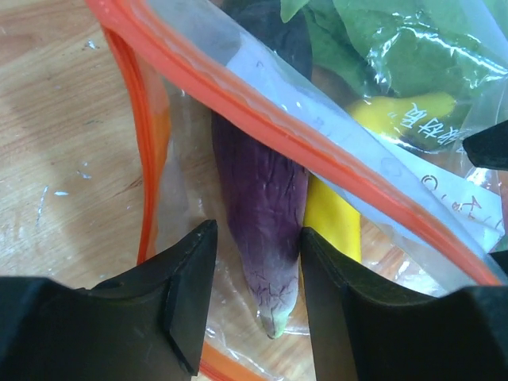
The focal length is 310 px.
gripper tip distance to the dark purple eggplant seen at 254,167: 4 cm
